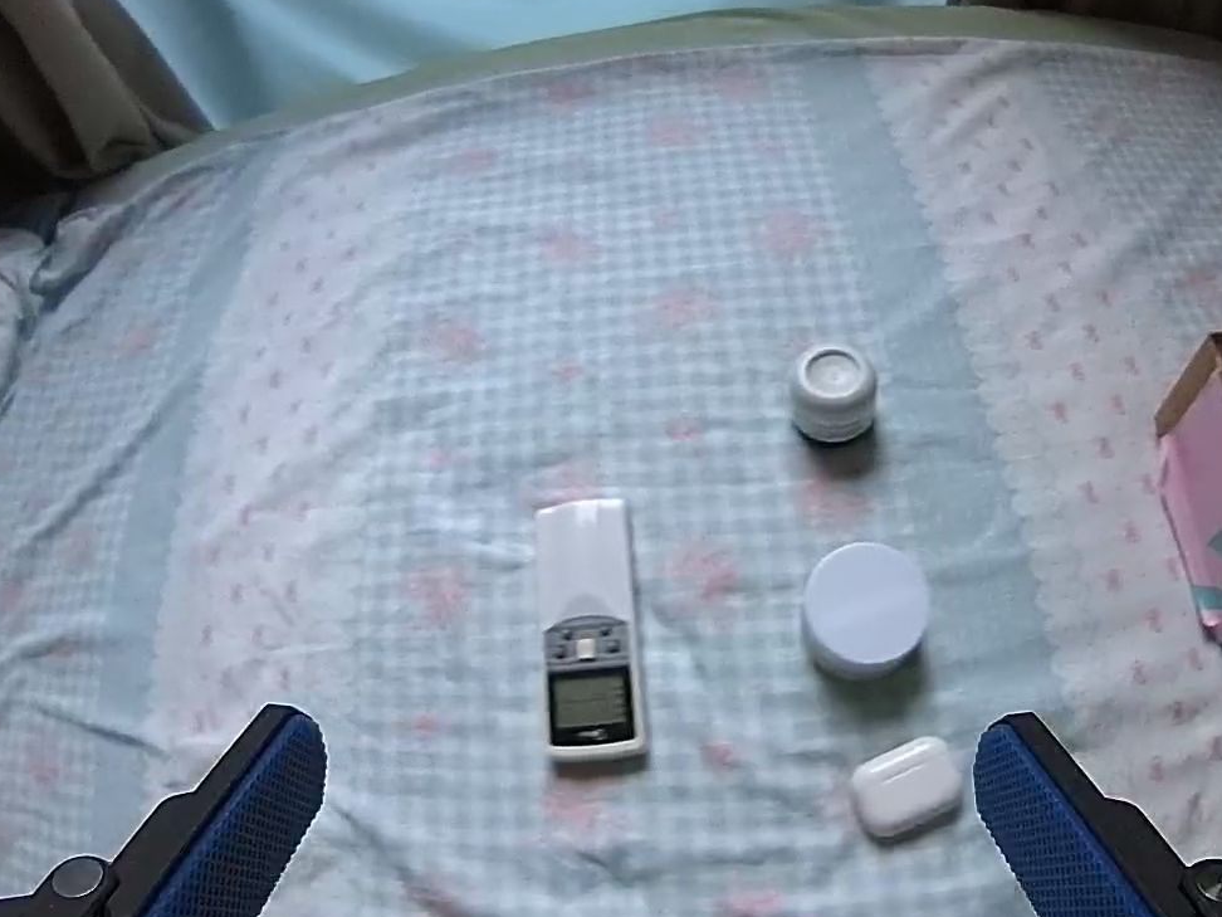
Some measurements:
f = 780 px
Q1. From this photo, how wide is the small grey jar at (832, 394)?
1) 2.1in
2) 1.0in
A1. 1) 2.1in

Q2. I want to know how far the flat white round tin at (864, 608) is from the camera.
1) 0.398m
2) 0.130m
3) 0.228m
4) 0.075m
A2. 1) 0.398m

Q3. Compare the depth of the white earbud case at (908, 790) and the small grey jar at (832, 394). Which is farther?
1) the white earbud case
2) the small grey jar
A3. 2) the small grey jar

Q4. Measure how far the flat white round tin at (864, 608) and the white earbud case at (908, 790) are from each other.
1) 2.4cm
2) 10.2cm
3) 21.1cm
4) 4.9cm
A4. 2) 10.2cm

